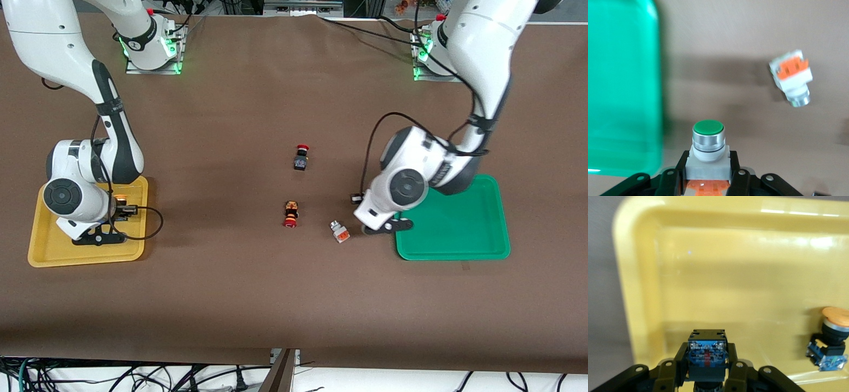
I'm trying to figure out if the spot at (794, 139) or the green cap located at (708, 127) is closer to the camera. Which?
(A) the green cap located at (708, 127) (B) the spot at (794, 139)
A

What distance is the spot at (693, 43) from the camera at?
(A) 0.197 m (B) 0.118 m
A

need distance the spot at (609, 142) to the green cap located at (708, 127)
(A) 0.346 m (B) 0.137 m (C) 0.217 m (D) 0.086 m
C

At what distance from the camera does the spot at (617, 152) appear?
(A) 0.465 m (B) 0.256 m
B

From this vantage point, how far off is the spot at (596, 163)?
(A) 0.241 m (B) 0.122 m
A

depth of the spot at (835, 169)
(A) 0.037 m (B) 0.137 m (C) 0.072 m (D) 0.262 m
D

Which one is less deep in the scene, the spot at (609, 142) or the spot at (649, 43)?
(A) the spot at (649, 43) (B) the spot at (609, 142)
A

